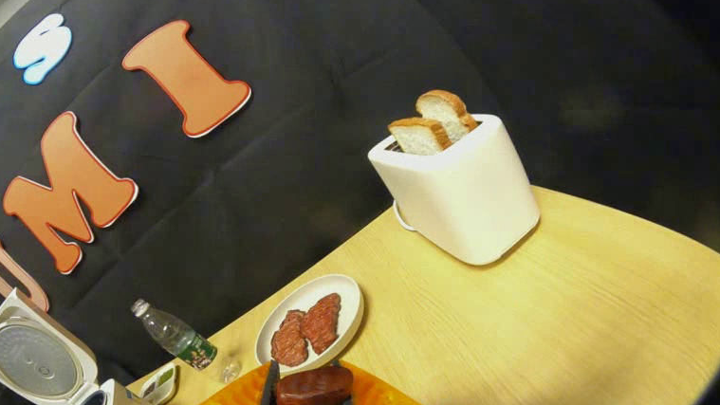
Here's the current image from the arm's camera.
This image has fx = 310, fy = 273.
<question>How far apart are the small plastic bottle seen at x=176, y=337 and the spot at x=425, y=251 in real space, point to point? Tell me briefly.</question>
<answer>My estimate is 43.1cm.</answer>
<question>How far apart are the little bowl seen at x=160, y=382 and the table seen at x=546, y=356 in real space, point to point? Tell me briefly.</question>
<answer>My estimate is 77.3cm.</answer>
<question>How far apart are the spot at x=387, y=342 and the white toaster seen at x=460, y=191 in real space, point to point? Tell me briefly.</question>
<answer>My estimate is 22.4cm.</answer>
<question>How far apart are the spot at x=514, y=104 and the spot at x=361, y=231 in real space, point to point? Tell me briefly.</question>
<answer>My estimate is 51.0cm.</answer>
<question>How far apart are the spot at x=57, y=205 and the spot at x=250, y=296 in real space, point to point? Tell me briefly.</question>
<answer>My estimate is 55.9cm.</answer>
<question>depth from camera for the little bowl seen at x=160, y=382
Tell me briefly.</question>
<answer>It's 48.3cm away.</answer>
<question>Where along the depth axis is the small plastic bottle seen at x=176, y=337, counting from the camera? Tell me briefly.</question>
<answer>Roughly 37.6cm from the viewpoint.</answer>
